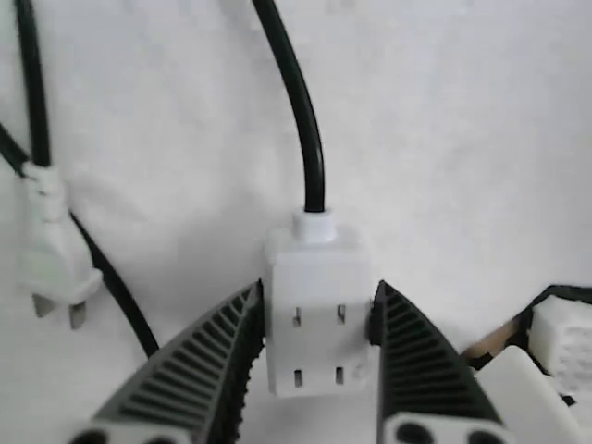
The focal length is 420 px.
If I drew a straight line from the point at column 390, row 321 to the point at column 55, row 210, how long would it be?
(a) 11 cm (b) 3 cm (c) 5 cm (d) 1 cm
(a) 11 cm
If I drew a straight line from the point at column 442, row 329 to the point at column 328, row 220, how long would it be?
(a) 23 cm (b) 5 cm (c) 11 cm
(c) 11 cm
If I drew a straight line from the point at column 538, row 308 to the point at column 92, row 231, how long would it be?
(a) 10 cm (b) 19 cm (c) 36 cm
(b) 19 cm
